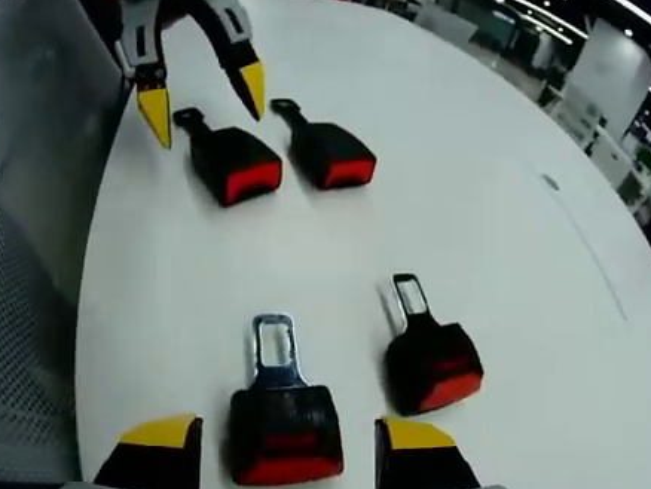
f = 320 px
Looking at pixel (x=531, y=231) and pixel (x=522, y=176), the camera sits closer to pixel (x=531, y=231).
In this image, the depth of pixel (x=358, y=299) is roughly 21 cm.
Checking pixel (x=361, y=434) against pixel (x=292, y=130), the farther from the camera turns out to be pixel (x=292, y=130).
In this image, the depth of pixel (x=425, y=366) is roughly 16 cm.
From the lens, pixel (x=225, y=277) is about 19 cm away.
